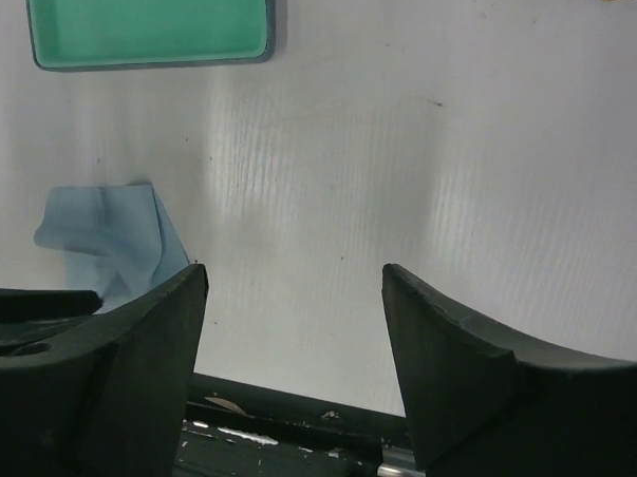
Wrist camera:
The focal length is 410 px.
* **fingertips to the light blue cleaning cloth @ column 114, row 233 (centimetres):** 20
